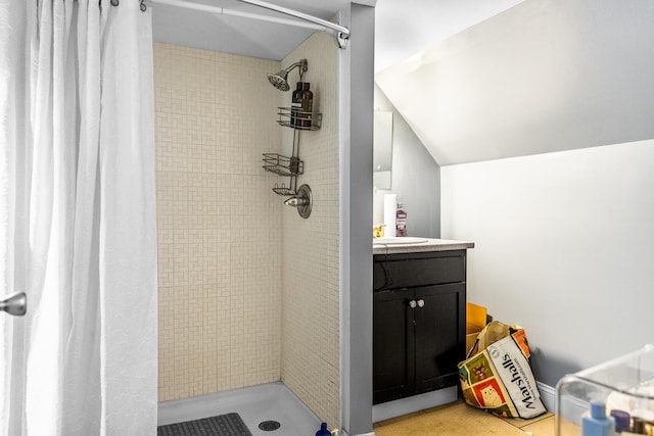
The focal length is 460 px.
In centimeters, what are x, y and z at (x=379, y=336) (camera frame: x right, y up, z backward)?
(27, -61, -240)

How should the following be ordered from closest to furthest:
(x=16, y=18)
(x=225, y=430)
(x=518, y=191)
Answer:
(x=16, y=18) < (x=225, y=430) < (x=518, y=191)

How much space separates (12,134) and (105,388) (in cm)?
91

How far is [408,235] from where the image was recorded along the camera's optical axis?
3.33 m

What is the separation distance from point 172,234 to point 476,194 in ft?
6.46

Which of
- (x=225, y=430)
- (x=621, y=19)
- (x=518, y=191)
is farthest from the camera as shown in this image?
(x=518, y=191)

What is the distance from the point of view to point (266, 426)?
7.93 feet

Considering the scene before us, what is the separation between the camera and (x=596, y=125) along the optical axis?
7.70 ft

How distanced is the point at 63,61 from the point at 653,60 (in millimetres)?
2303

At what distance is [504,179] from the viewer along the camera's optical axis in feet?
9.67

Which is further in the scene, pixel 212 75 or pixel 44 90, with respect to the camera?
pixel 212 75

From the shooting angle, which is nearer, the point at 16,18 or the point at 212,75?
the point at 16,18

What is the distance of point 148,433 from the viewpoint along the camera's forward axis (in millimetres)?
1687

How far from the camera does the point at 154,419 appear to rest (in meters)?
1.71

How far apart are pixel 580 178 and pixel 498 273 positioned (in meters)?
0.79

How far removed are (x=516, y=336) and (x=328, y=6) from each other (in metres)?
2.02

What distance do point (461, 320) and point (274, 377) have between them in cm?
116

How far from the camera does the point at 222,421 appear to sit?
2467 millimetres

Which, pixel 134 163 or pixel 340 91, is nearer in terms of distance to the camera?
pixel 134 163

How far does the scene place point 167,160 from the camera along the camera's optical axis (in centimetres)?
252

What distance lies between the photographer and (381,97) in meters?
3.21

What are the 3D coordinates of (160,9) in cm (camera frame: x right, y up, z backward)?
(-75, 94, -209)

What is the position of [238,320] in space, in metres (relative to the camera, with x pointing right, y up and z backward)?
(-0.52, -0.60, -2.70)
